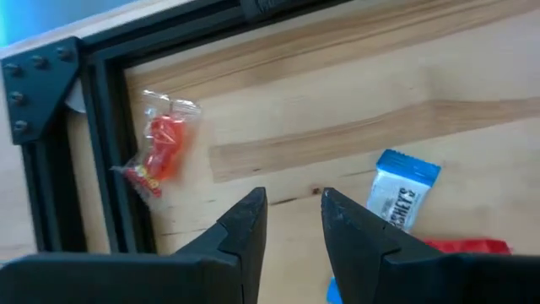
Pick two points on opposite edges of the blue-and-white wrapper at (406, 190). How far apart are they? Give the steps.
Real size: about 2.9 cm
Endpoints: (376, 175), (423, 199)
Size in pixels = sqrt((423 - 376)^2 + (199 - 175)^2) = 53 px
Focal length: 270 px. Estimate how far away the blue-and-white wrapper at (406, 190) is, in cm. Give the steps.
Depth = focal length * real size / size in pixels = 270 * 2.9 / 53 = 14.8 cm
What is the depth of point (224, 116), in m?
0.184
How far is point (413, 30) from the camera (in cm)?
16.5
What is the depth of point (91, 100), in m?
0.178
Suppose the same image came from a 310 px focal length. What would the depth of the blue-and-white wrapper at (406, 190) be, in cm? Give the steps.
Depth = focal length * real size / size in pixels = 310 * 2.9 / 53 = 17.0 cm
